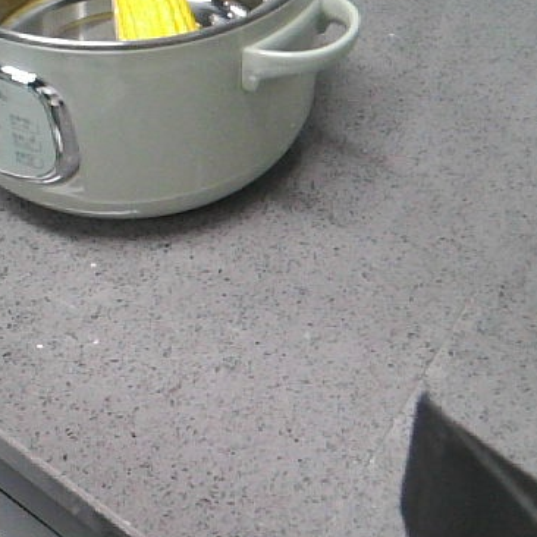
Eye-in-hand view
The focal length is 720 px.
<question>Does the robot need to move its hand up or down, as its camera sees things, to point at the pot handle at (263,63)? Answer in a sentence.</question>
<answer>Shift up.</answer>
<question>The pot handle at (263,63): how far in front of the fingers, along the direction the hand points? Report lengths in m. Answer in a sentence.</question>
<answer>It's 0.276 metres.</answer>
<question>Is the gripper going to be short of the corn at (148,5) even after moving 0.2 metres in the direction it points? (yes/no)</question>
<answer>yes</answer>
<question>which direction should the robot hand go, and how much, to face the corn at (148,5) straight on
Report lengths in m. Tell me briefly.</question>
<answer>Roughly 0.024 metres left and 0.071 metres up.</answer>
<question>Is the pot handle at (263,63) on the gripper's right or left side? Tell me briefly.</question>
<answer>Right, I think.</answer>
